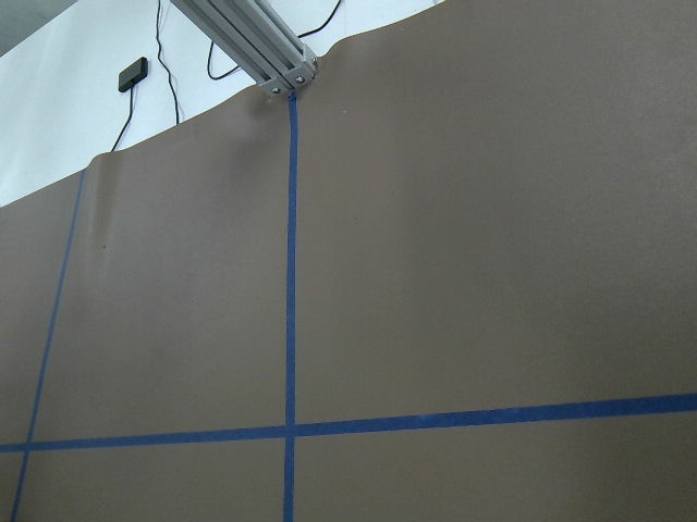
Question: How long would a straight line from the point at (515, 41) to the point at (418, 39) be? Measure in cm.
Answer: 10.1 centimeters.

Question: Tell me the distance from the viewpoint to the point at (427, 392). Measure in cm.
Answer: 38.6 centimeters.

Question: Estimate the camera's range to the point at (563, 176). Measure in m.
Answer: 0.385 meters.

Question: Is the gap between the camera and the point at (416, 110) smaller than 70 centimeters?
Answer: Yes.

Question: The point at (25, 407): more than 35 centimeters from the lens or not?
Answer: Yes.

